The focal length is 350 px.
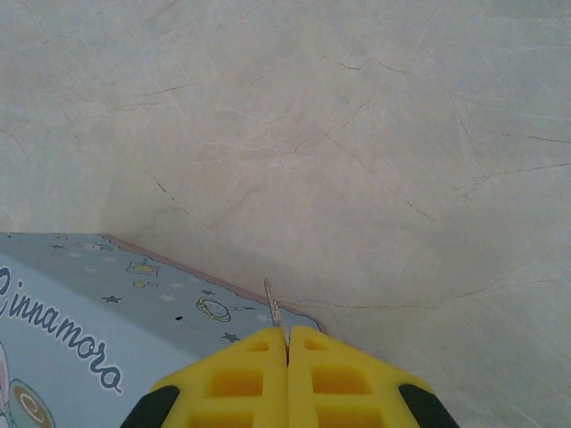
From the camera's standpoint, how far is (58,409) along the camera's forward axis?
11.3cm

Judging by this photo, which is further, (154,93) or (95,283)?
(154,93)

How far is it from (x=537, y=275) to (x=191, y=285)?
139 millimetres

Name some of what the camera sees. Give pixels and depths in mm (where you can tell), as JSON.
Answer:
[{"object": "Cinnamoroll tin", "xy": [80, 357], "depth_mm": 112}, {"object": "key", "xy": [271, 305]}]

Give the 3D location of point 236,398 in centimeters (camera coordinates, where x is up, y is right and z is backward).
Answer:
(-3.2, -0.8, -6.1)

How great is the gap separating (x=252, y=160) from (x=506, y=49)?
115 millimetres

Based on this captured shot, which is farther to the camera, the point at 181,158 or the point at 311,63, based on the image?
the point at 181,158

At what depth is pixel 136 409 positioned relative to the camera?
0.058 m

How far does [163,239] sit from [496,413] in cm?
17.5

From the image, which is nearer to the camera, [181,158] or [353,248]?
[353,248]

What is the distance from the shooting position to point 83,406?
0.354 feet

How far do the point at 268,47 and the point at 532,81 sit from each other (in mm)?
116

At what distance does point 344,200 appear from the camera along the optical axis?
0.510 feet

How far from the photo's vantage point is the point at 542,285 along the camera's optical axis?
12.2 cm

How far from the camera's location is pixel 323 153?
0.161m

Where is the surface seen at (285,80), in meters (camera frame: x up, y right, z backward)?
(0.066, 0.002, -0.172)

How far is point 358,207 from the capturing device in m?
0.153

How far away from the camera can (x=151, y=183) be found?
0.209 meters
